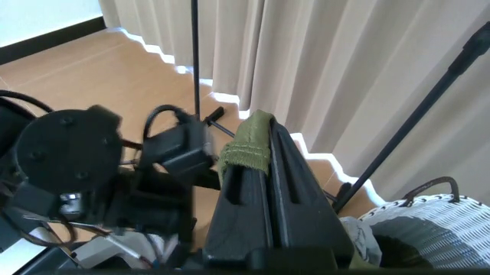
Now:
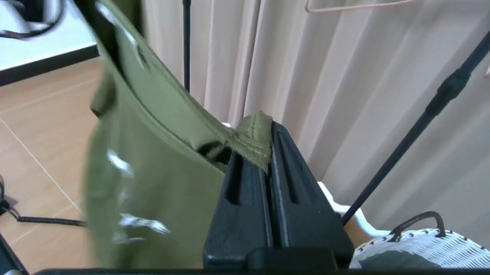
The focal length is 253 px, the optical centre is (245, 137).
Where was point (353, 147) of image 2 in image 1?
[366, 116]
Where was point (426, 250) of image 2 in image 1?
[438, 216]
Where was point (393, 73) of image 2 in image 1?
[413, 35]
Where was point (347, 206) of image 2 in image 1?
[356, 178]
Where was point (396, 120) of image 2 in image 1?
[414, 86]
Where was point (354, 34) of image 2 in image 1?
out of view
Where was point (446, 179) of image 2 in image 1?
[463, 147]
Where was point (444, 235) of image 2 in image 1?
[458, 201]
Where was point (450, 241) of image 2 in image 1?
[464, 206]
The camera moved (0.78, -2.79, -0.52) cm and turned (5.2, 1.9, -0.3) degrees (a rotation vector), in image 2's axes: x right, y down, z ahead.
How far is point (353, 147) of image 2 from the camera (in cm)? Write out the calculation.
Match in image 1: (366, 116)
Lens distortion: small
Without the rotation = (366, 116) rotated by (-5.2, -1.9, 0.3) degrees = (356, 140)
Parallax in y = 140 - 147 = -7 px, too small to triangulate
Depth by eye: about 95.6 cm
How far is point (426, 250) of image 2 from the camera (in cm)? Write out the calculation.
Match in image 1: (438, 216)
Lens distortion: small
Without the rotation = (438, 216) rotated by (-5.2, -1.9, 0.3) degrees = (431, 241)
Parallax in y = 241 - 250 = -9 px, too small to triangulate
Depth by eye: about 67.2 cm
